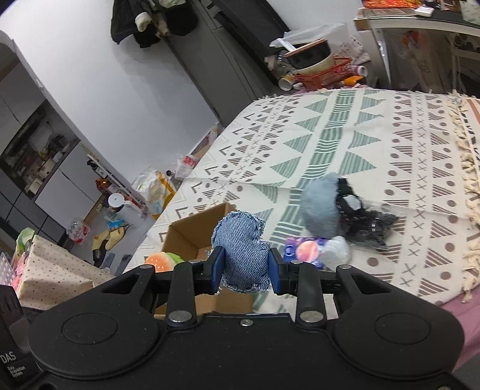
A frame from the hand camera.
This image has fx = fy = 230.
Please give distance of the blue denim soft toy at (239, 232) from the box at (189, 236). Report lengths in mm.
That's roughly 340 mm.
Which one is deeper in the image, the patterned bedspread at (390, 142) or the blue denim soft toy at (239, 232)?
It's the patterned bedspread.
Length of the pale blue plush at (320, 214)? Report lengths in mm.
90 mm.
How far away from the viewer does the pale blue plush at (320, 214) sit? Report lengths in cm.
Estimated at 30.4 cm.
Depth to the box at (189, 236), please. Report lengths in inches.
It's 18.0 in away.
